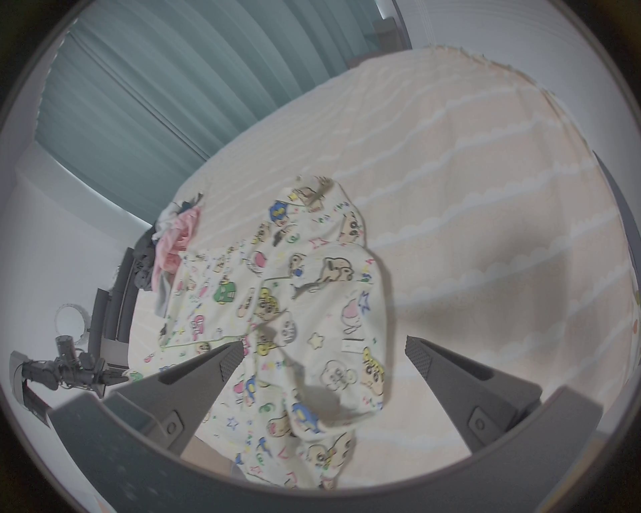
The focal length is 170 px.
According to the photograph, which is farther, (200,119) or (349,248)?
(200,119)

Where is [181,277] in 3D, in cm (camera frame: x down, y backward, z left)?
(6.5, -46.7, 45.3)

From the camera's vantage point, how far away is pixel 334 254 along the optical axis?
211 millimetres

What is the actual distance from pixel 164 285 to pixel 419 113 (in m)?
0.841

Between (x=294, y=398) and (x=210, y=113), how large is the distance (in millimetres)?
1692

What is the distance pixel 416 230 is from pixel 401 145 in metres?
0.155

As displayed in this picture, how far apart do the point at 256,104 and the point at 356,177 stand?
51.53 inches

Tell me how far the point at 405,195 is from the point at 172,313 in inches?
23.10

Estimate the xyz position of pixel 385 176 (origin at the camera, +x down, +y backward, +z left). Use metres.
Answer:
(-0.124, -0.243, -0.101)

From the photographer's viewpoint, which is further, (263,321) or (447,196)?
(263,321)

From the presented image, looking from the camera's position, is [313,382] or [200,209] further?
[200,209]

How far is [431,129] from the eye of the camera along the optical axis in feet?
0.623

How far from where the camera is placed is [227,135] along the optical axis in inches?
44.93

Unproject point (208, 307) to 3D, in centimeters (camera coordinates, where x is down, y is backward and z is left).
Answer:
(10.5, -31.6, 23.3)

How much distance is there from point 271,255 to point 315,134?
0.373 metres

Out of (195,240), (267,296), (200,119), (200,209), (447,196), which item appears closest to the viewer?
(447,196)

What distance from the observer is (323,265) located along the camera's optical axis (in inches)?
8.31

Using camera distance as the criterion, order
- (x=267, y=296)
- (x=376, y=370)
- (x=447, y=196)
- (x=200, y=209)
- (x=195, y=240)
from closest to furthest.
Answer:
(x=376, y=370) → (x=447, y=196) → (x=267, y=296) → (x=195, y=240) → (x=200, y=209)

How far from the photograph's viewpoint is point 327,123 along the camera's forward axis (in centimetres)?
41.2

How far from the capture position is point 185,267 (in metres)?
0.443

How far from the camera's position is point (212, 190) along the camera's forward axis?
2.171ft

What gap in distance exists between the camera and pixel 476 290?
0.424 ft

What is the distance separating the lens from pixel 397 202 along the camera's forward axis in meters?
0.218
